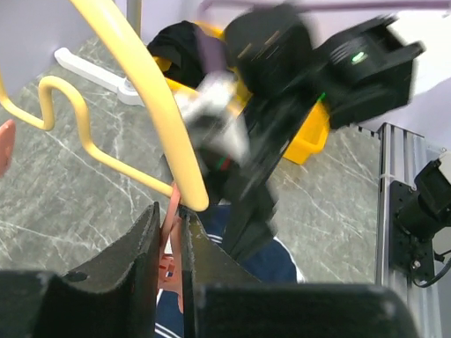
Range to the pale orange clip at 171,224?
The depth is 5 in.
